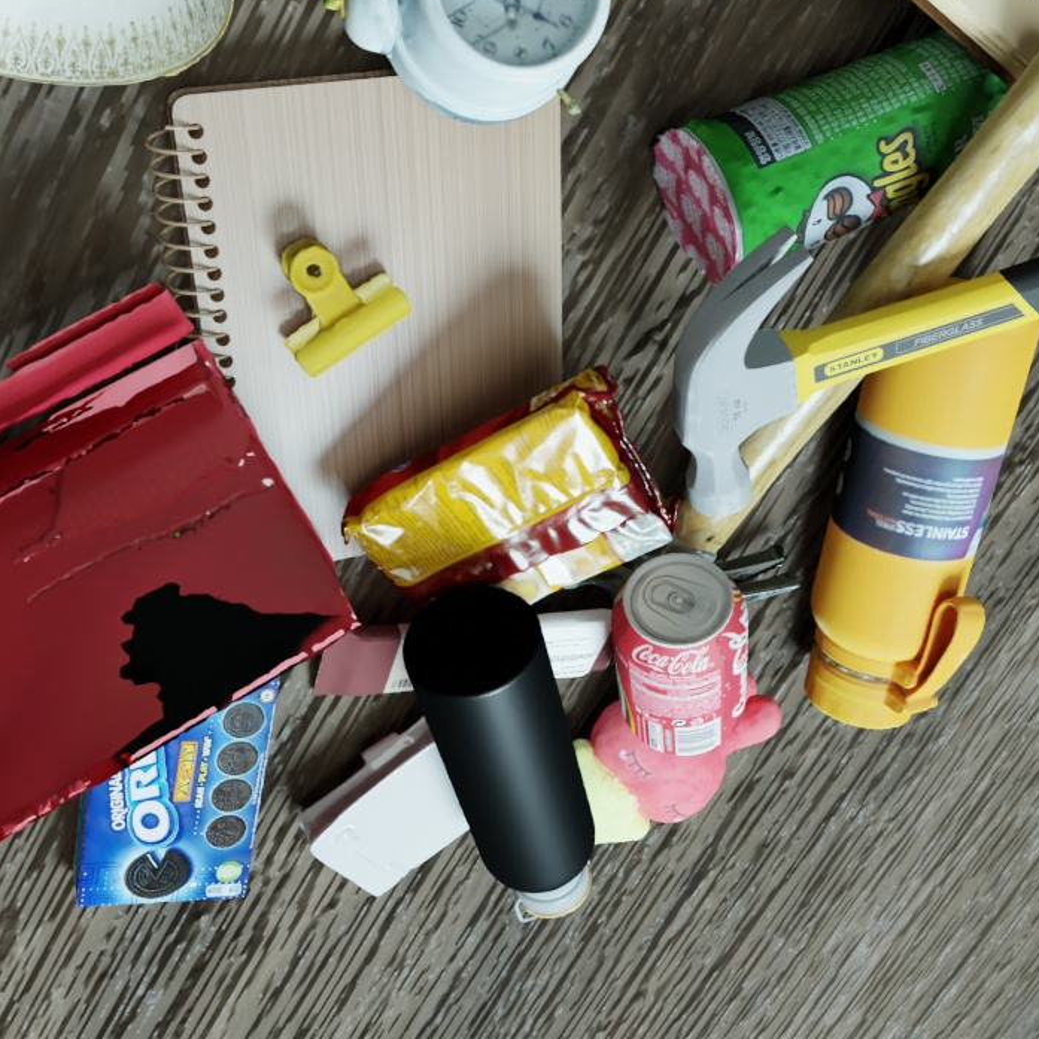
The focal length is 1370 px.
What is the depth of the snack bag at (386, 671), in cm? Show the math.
Opposite edges: (319, 665), (608, 640)
Physical size parallel to the image plane ≈ 14.4 cm
Size in pixels = √((608 − 319)² + (665 − 640)²) = 290 px
Depth = focal length × physical size / size in pixels = 1370 × 14.4 / 290 = 68.0 cm
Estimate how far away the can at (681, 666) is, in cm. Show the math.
Opposite edges: (681, 552), (681, 756)
Physical size parallel to the image plane ≈ 10.0 cm
Size in pixels = 756 − 552 = 204 px
Depth = focal length × physical size / size in pixels = 1370 × 10.0 / 204 = 67.2 cm
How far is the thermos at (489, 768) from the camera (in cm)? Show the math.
Opposite edges: (460, 587), (548, 918)
Physical size parallel to the image plane ≈ 16.6 cm
Size in pixels = √((548 − 460)² + (918 − 587)²) = 342 px
Depth = focal length × physical size / size in pixels = 1370 × 16.6 / 342 = 66.5 cm
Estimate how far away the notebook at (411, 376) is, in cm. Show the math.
Opposite edges: (346, 77), (346, 559)
Physical size parallel to the image plane ≈ 20.8 cm
Size in pixels = 559 − 77 = 482 px
Depth = focal length × physical size / size in pixels = 1370 × 20.8 / 482 = 59.1 cm
